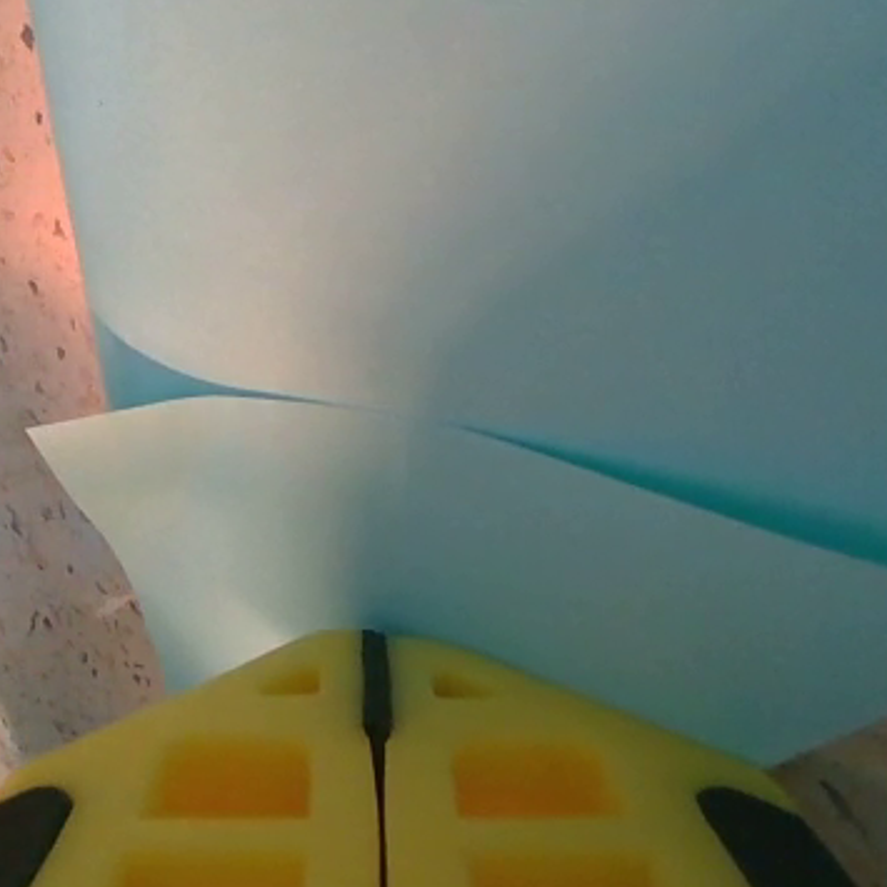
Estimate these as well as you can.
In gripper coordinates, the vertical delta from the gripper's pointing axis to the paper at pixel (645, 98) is 5.7 centimeters up.
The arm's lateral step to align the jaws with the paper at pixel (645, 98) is 1.6 centimeters to the right.
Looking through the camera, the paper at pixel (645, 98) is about 6.2 centimeters away.
